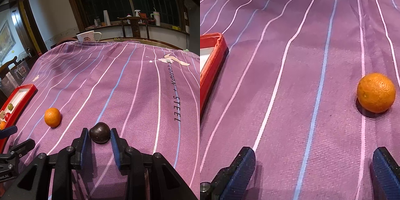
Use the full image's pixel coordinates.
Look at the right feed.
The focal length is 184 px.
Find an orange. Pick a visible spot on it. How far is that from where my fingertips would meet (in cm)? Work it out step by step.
Where the fingertips would meet: at (314, 147), depth ≈ 13.1 cm
Orange: at (375, 93), depth ≈ 14.1 cm
Ahead = object depth - fingertip depth = 14.1 - 13.1 = 1.0 cm
Right of the fingertips ≈ 4.9 cm
Down from the fingertips ≈ -4.0 cm
Distance = √(ahead² + right² + down²) = √(1.0² + 4.9² + (-4.0)²) = 6.4 cm
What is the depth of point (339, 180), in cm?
12.3
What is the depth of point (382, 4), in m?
0.294
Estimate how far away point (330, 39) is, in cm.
22.4
